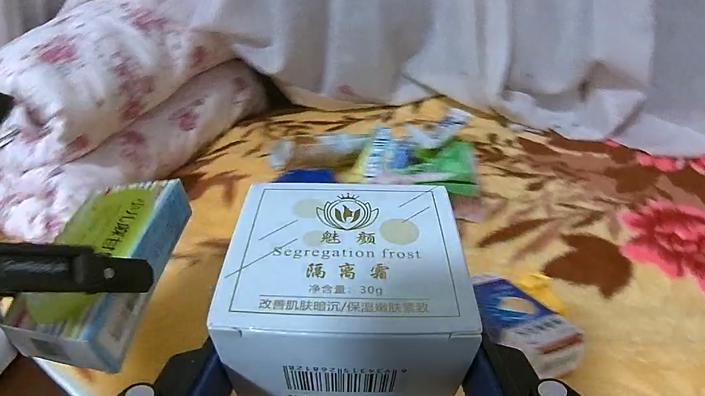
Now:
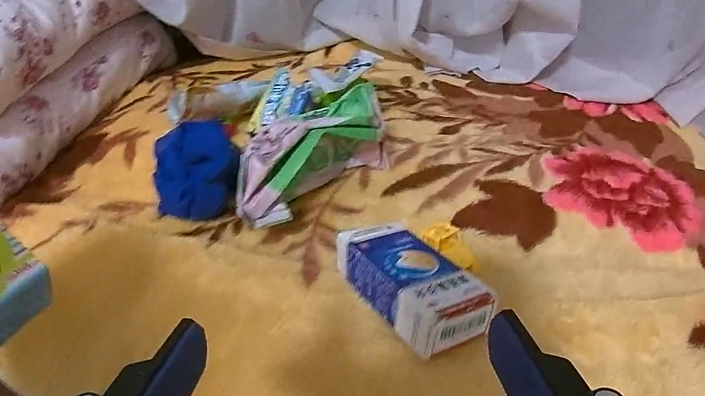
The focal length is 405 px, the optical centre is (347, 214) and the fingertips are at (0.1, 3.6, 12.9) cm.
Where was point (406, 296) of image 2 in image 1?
[508, 335]
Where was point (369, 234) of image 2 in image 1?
[472, 281]
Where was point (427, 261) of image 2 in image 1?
[524, 305]
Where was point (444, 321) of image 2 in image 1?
[543, 357]
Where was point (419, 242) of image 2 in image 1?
[516, 289]
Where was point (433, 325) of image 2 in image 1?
[534, 360]
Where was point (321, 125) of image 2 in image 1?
[426, 180]
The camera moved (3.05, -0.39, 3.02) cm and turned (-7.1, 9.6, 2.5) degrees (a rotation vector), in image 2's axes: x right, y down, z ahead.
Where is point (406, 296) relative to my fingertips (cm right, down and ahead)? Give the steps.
In image 1: (508, 335)
Lens distortion: too large to triangulate
Depth by eye ≈ 22.3 cm
Right of the camera = (x - centre x) · depth / focal length = (406 - 347) · 22.3 / 405 = 3.2 cm
Down from the camera = (y - centre y) · depth / focal length = (296 - 214) · 22.3 / 405 = 4.5 cm
From the fingertips = (right, down, depth) - fingertips = (3.2, 4.5, 22.3) - (0.1, 3.6, 12.9) = (3.1, 0.9, 9.4) cm
Is that point where the fingertips would close? no
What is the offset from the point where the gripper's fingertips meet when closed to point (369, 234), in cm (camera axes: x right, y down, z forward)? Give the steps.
In image 1: (472, 281)
Lens distortion: too large to triangulate
Depth by eye ≈ 29.2 cm
Right of the camera = (x - centre x) · depth / focal length = (369 - 347) · 29.2 / 405 = 1.6 cm
Down from the camera = (y - centre y) · depth / focal length = (234 - 214) · 29.2 / 405 = 1.4 cm
From the fingertips = (right, down, depth) - fingertips = (1.6, 1.4, 29.2) - (0.1, 3.6, 12.9) = (1.5, -2.2, 16.3) cm
Is that point where the fingertips would close? no
